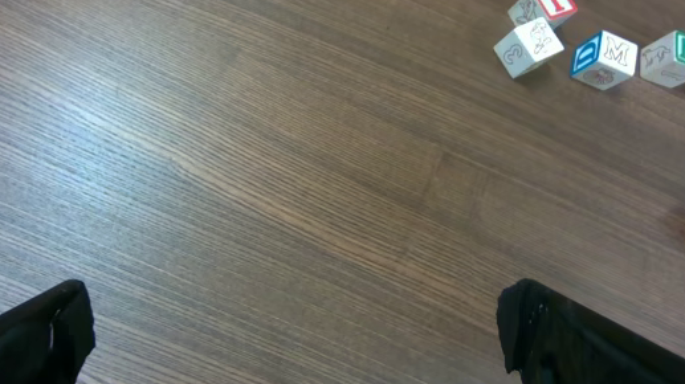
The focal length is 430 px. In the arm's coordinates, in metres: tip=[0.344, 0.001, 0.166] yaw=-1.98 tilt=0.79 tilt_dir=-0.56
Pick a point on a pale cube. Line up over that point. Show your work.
Pale cube: at (527, 48)
Where the gripper would land: (255, 296)
Error right in the image ≈ 0.191 m
Error up in the image ≈ 0.175 m
Image right, in the arm's axes = (cos(yaw), sin(yaw)) = (cos(-1.98), sin(-1.98)) = (-0.398, -0.917)
Image up, in the arm's axes = (-sin(yaw), cos(yaw)) = (0.917, -0.398)
Move = error right × image right + error up × image up = 0.191 × (-0.398, -0.917) + 0.175 × (0.917, -0.398) = (0.084, -0.245) m
Goal = tip + move = (0.344, 0.001) + (0.084, -0.245) = (0.428, -0.244) m
Length of the move = √(0.084² + (-0.245)²) = 0.259 m
Lined up before the move (within 0.02 m)? 0.259 ≥ 0.02, so no
